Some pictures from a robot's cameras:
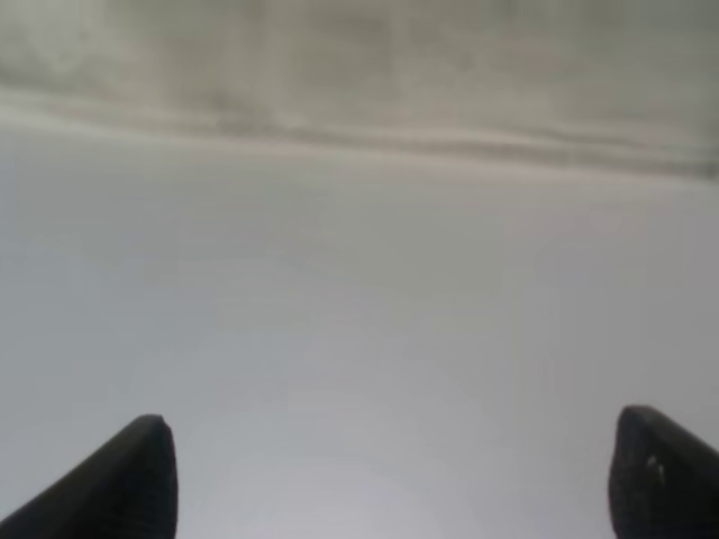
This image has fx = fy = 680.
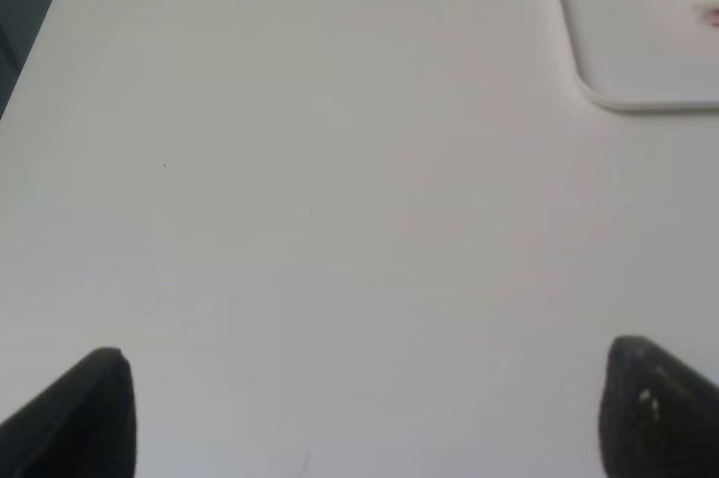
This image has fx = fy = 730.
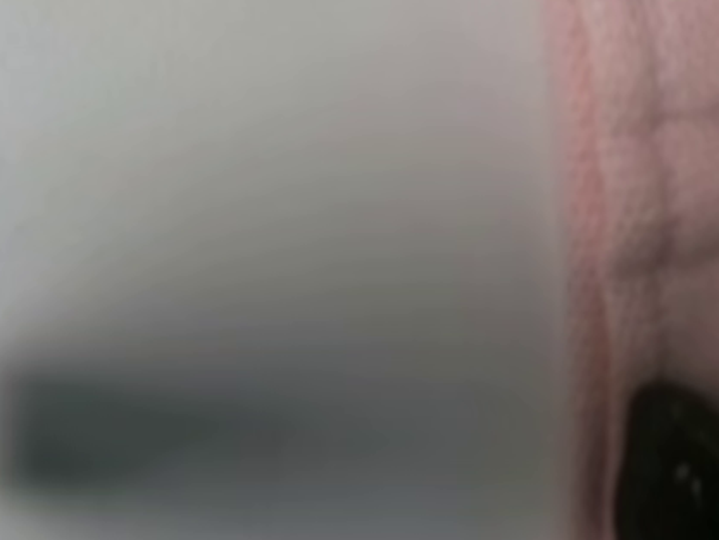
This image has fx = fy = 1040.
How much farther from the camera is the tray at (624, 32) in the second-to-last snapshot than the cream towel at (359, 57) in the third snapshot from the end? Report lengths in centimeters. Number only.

32.7

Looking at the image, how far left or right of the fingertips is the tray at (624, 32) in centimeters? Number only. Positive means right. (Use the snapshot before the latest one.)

18.5

